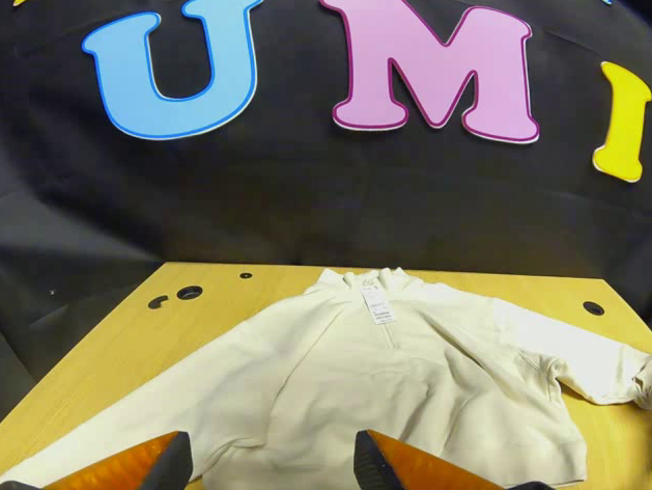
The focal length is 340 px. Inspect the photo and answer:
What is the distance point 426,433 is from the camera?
28.7cm

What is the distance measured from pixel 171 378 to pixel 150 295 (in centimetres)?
28.5

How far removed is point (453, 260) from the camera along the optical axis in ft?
2.073

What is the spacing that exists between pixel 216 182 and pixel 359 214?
0.897 feet

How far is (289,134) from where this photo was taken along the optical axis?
524 millimetres

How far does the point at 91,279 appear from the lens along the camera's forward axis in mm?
688

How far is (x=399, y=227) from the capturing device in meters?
0.612

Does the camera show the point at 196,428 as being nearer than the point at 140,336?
Yes

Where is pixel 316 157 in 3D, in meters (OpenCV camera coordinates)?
(-0.012, -0.169, 0.547)

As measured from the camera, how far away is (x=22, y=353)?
52.1 centimetres

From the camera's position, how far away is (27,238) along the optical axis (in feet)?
1.870

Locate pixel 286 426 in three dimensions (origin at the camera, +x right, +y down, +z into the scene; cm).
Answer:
(-3.7, 22.1, 30.8)

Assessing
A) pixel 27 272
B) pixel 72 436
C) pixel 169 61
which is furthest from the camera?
pixel 27 272

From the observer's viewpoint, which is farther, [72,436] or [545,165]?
[545,165]

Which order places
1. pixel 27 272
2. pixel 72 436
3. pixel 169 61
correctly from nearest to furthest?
pixel 72 436
pixel 169 61
pixel 27 272

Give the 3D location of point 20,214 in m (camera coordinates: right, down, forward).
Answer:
(-0.730, -0.125, 0.554)

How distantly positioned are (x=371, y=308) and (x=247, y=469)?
355 mm

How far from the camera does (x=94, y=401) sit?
1.071ft

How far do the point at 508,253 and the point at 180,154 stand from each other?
0.668m

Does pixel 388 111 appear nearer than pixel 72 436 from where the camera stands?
No

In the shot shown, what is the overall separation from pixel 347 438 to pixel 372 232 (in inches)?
16.81

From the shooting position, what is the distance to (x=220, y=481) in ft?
0.739

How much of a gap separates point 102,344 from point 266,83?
567 mm
